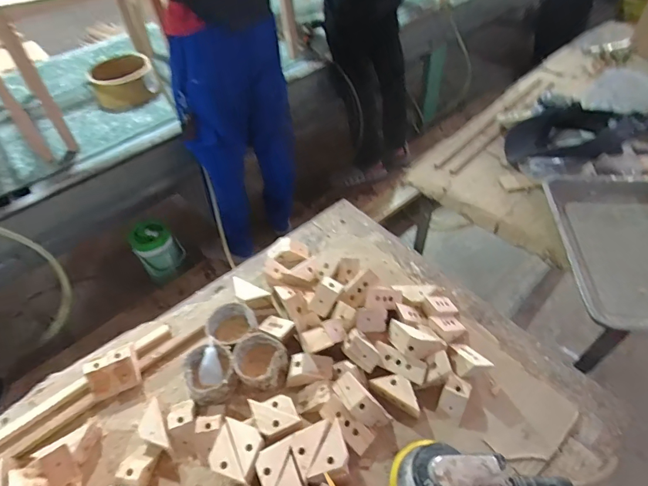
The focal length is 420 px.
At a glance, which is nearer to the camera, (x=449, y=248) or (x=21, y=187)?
(x=21, y=187)

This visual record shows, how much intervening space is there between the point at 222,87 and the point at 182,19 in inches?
8.32

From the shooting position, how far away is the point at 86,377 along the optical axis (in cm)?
65.9

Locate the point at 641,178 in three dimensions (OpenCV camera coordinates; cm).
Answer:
(74.9, -15.3, 99.3)

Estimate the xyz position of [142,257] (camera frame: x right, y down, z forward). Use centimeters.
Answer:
(-74.8, 6.2, 173.6)

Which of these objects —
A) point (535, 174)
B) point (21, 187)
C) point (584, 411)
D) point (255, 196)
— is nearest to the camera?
point (584, 411)

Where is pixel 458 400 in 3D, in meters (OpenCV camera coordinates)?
(0.204, 0.237, 0.635)

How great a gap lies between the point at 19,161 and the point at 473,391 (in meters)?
1.514

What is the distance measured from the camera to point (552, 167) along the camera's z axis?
1.010m

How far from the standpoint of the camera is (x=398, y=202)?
6.811 feet

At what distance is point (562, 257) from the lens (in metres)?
0.872

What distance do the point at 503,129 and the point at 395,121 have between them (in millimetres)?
929

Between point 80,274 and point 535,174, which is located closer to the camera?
point 535,174

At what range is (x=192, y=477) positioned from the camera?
23.82 inches

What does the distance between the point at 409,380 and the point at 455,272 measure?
1491 mm

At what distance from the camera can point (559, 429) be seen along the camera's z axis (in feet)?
2.070

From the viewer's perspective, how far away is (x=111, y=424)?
2.166 feet

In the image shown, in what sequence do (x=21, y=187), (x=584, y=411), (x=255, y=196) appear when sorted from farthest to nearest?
(x=255, y=196) → (x=21, y=187) → (x=584, y=411)

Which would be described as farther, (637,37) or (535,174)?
(637,37)

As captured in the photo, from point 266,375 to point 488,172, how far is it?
29.82 inches

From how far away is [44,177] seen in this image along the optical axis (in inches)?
52.54

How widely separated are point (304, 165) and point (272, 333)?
1.589 m

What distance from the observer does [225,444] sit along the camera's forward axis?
0.564m
